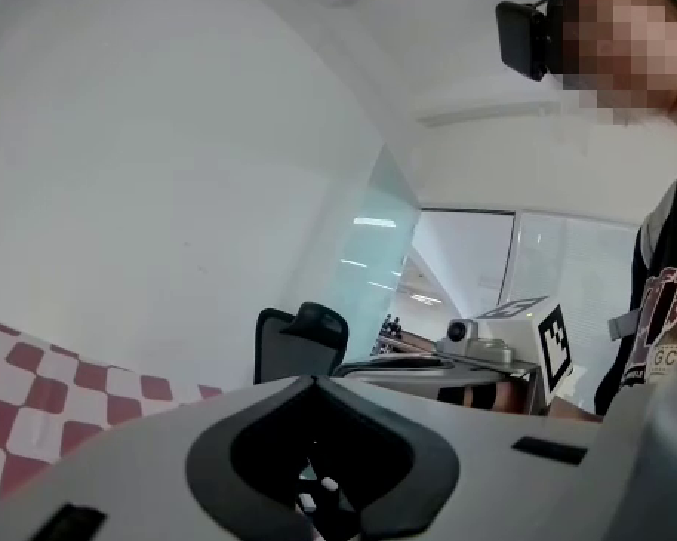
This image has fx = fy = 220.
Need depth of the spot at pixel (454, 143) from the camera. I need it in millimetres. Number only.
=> 2120
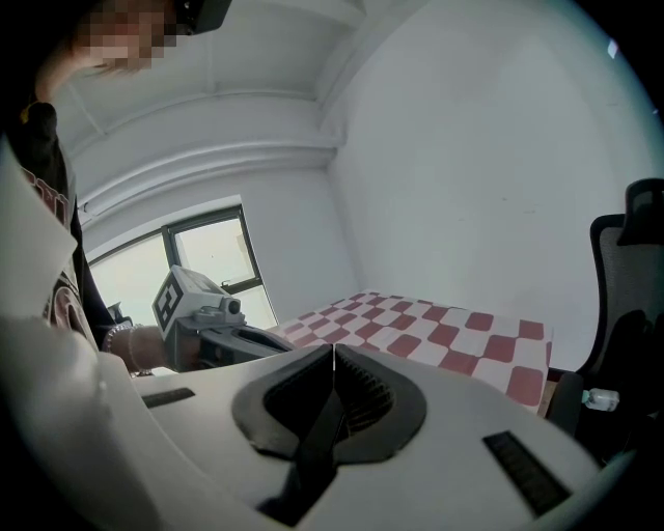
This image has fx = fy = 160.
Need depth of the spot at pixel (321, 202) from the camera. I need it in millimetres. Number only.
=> 1758
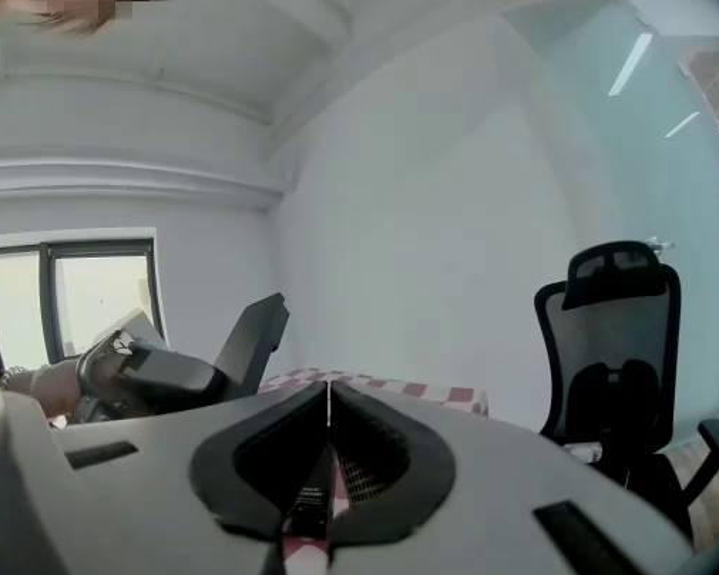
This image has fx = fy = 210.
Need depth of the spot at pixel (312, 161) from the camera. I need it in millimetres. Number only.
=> 1588
